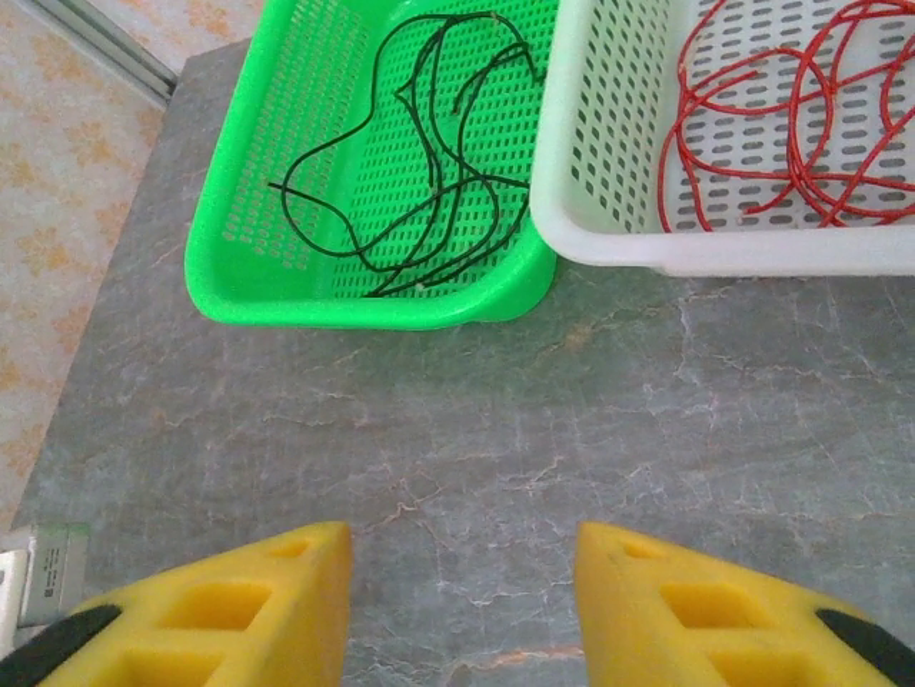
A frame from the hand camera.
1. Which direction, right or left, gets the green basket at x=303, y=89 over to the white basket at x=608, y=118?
right
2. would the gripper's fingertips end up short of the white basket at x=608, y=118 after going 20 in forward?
no
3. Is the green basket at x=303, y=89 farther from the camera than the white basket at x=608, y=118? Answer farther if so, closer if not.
farther
